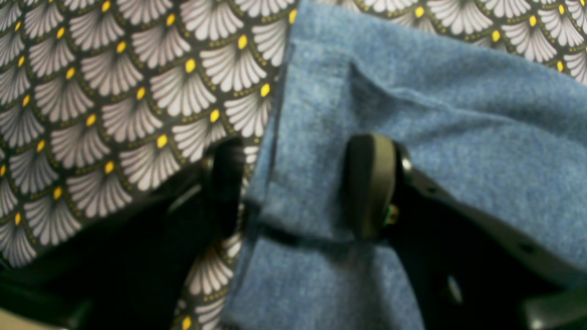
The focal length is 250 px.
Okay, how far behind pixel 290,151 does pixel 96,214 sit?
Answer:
2.7 cm
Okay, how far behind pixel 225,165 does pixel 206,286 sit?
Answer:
2.7 cm
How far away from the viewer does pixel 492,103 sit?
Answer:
11.9 cm
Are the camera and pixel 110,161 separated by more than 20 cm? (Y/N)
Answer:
N
